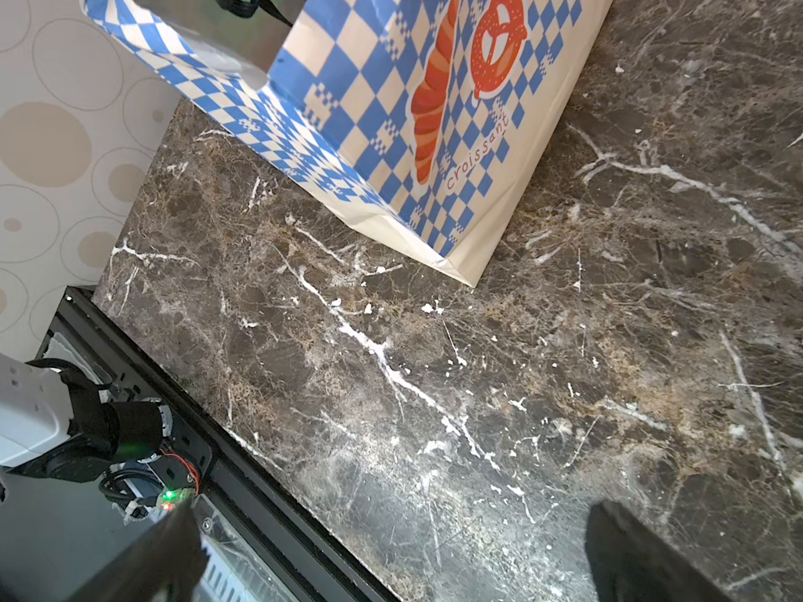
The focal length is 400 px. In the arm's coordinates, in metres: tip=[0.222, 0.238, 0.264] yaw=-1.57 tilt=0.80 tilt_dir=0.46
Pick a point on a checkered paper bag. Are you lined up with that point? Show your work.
Checkered paper bag: at (406, 108)
Where the gripper would land if lowered straight down: (529, 440)
Error right in the picture ~ -0.012 m
Error up in the picture ~ 0.133 m
Picture right, in the arm's axes = (cos(yaw), sin(yaw)) = (cos(-1.57), sin(-1.57)) = (0.001, -1.000)
Picture up, in the arm's axes = (-sin(yaw), cos(yaw)) = (1.000, 0.001)
Move = error right * picture right + error up * picture up = -0.012 * (0.001, -1.000) + 0.133 * (1.000, 0.001) = (0.133, 0.012) m
Target = tip + move = (0.222, 0.238) + (0.133, 0.012) = (0.355, 0.250) m
Distance to move = sqrt(0.133**2 + 0.012**2) = 0.134 m
Lined up (within 0.02 m)? 0.134 >= 0.02, so no
